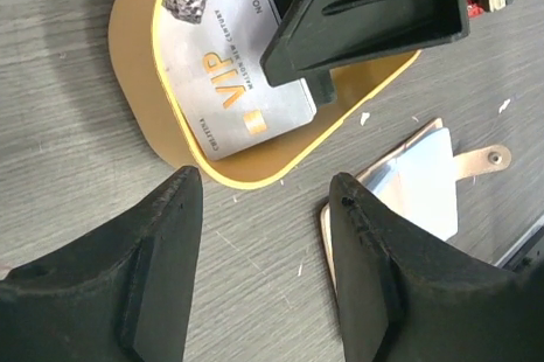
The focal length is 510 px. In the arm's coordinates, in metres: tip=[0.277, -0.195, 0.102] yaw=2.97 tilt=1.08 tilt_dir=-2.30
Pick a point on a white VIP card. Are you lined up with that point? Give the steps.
White VIP card: at (218, 25)
Spot straight below the gripper: (118, 155)
Offset right in the picture: about 0.029 m
Offset up in the picture: about 0.054 m
Picture right, in the arm's axes = (cos(yaw), sin(yaw)) = (cos(2.97), sin(2.97)) = (-0.985, 0.171)
Picture up, in the arm's axes = (-sin(yaw), cos(yaw)) = (-0.171, -0.985)
Move = offset right * picture right + offset up * picture up = 0.029 * (-0.985, 0.171) + 0.054 * (-0.171, -0.985) = (-0.038, -0.048) m
New position = tip + move = (0.277, -0.195) + (-0.038, -0.048) = (0.239, -0.243) m
Length of the move = sqrt((-0.038)^2 + (-0.048)^2) = 0.061 m
Lined up (within 0.02 m)? 0.061 >= 0.02, so no
